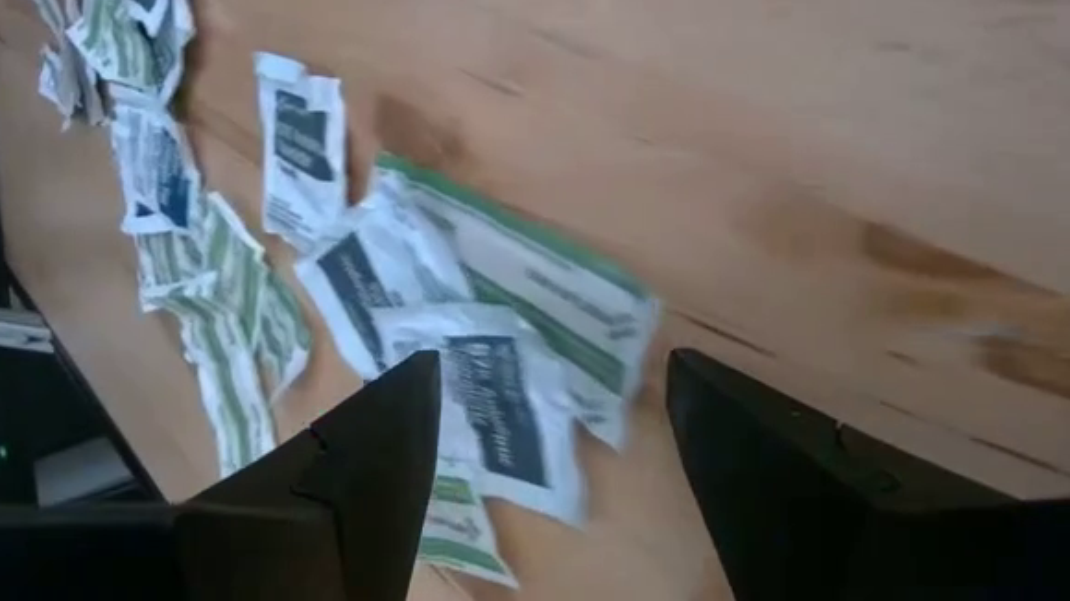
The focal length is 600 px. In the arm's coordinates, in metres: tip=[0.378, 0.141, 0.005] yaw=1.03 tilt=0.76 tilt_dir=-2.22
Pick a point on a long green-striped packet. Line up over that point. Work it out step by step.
Long green-striped packet: at (593, 308)
Spot straight below the gripper: (600, 351)
Offset right in the image ≈ -0.003 m
Offset up in the image ≈ 0.007 m
Image right, in the arm's axes = (cos(yaw), sin(yaw)) = (cos(1.03), sin(1.03)) = (0.515, 0.857)
Image up, in the arm's axes = (-sin(yaw), cos(yaw)) = (-0.857, 0.515)
Move = offset right × image right + offset up × image up = -0.003 × (0.515, 0.857) + 0.007 × (-0.857, 0.515) = (-0.008, 0.001) m
New position = tip + move = (0.378, 0.141) + (-0.008, 0.001) = (0.370, 0.142) m
Distance to move = √((-0.008)² + 0.001²) = 0.008 m
Lined up before moving (within 0.02 m)? 0.008 < 0.02, so yes
